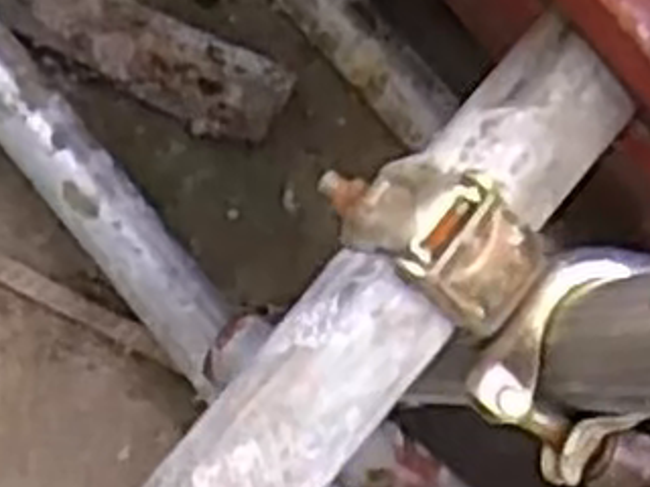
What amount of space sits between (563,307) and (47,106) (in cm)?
41.9

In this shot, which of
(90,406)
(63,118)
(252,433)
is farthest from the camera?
(90,406)

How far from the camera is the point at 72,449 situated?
3.093ft

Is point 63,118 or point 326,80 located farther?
point 326,80

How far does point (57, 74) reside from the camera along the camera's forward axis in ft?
3.111

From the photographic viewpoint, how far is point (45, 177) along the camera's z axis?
32.93 inches

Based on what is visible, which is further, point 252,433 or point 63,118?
point 63,118

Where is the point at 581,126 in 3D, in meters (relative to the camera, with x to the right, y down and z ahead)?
(0.088, -0.041, 0.514)

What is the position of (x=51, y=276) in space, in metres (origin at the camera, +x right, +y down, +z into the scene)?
(-0.180, 0.022, 0.946)

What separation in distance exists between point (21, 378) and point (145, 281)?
151 millimetres

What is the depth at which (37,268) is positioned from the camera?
0.945 meters

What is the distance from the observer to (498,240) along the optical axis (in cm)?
49.4

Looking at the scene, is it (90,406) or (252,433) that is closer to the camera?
(252,433)

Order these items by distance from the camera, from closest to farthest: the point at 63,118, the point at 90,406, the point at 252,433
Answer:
1. the point at 252,433
2. the point at 63,118
3. the point at 90,406

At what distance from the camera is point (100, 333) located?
949mm

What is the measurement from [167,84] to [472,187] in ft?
1.554

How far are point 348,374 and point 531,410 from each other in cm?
7.2

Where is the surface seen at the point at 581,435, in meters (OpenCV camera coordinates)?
(0.089, 0.067, 0.525)

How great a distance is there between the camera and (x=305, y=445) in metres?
0.489

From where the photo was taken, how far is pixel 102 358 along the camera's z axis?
94.8 centimetres

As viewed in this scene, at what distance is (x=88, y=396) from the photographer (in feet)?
3.102

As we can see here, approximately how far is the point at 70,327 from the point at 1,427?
7.9cm

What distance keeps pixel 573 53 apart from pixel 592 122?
0.025 meters
